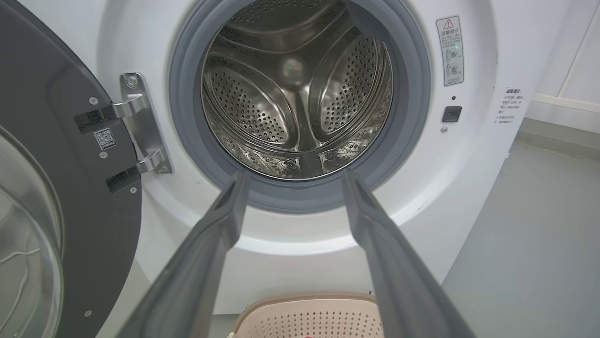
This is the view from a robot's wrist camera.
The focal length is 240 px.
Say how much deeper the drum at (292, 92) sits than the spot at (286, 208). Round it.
28 centimetres
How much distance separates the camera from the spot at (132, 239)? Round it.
31 centimetres
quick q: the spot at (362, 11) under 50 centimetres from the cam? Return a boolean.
True
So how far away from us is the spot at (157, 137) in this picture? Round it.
32 centimetres
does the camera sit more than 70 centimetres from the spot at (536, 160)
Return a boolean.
True
